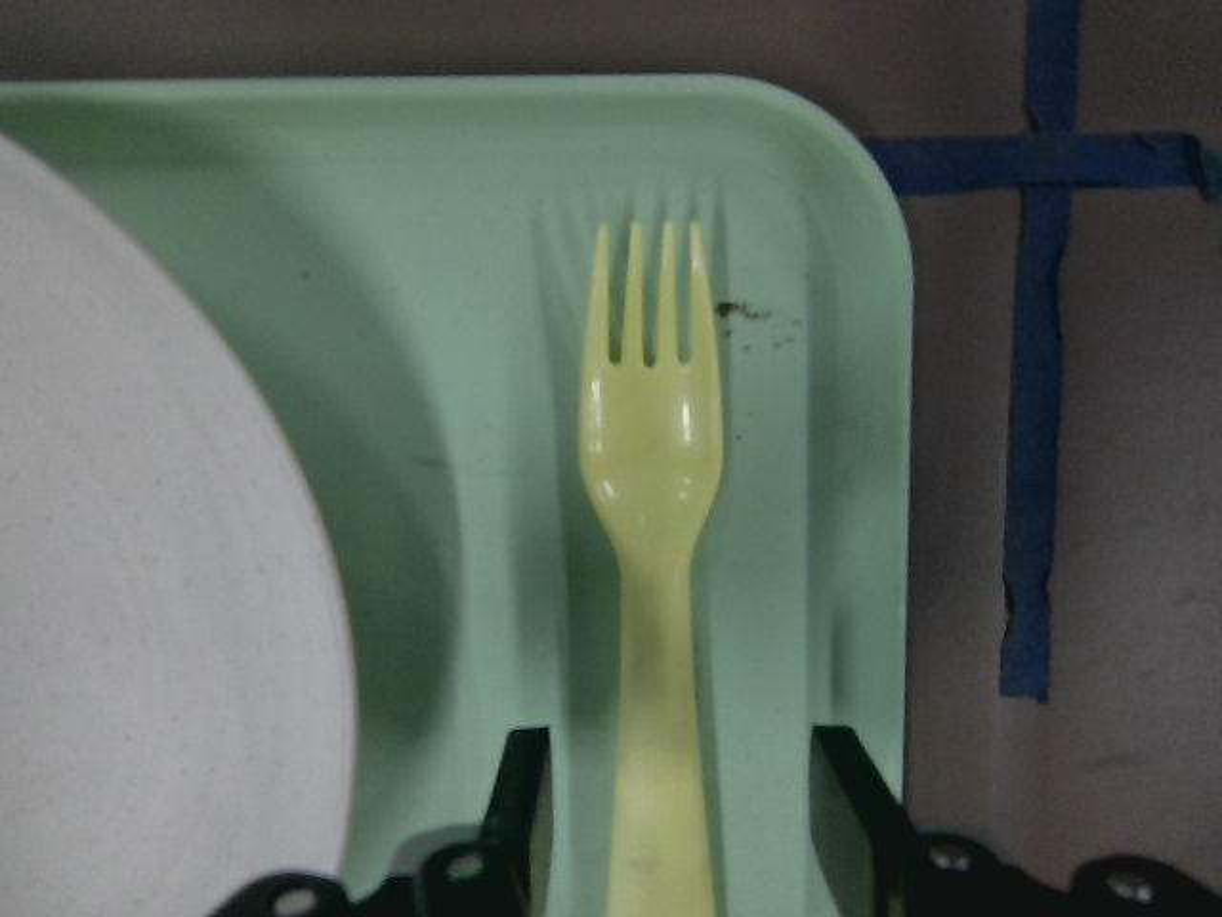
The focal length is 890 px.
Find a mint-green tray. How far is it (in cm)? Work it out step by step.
Location: (384, 237)
Edge pixels: (455, 79), (455, 822)
Size in pixels = 822 − 79 = 743 px
Real size ≈ 13.2 cm
Distance from the camera = focal length × real size / size in pixels = 890 × 13.2 / 743 = 15.8 cm
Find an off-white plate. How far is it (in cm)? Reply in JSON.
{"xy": [180, 715], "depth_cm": 15.8}
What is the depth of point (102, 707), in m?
0.157
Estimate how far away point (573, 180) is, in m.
0.155
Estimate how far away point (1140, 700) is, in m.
0.177
